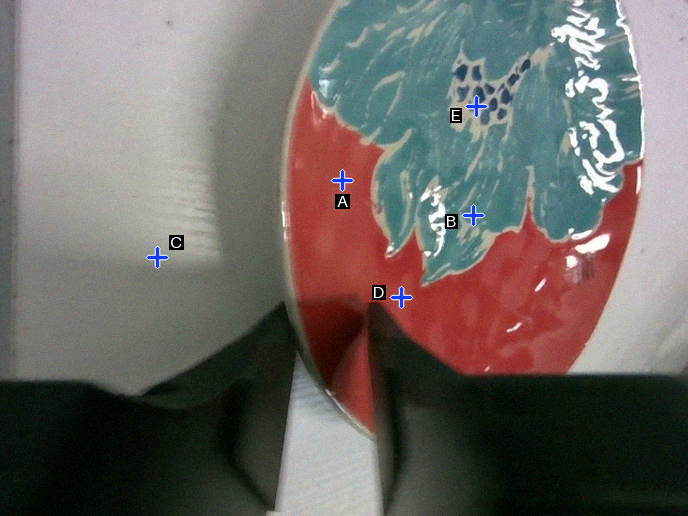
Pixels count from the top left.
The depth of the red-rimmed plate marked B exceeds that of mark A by 0.039 m.
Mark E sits 0.161 m from the camera.
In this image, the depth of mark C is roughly 0.124 m.
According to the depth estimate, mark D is 0.159 m from the camera.
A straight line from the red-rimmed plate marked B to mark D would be 0.048 m long.
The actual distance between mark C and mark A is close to 0.061 m.
